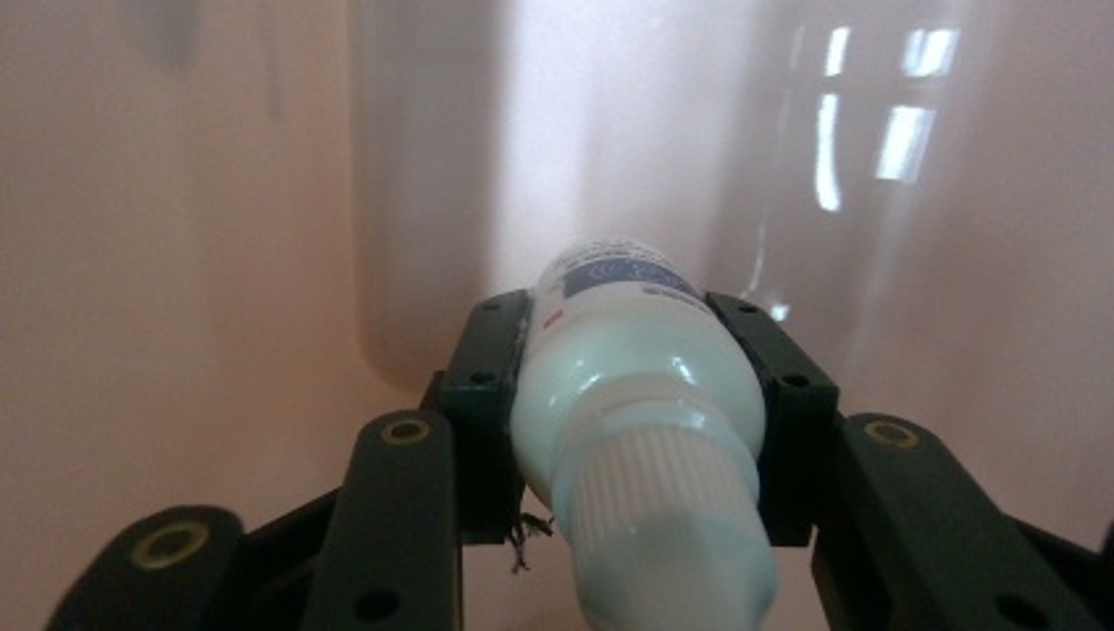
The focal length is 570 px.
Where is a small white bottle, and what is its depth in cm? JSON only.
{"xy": [629, 406], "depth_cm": 6.5}
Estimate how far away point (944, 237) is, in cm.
14.5
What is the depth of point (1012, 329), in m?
0.16
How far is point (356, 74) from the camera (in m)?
0.13
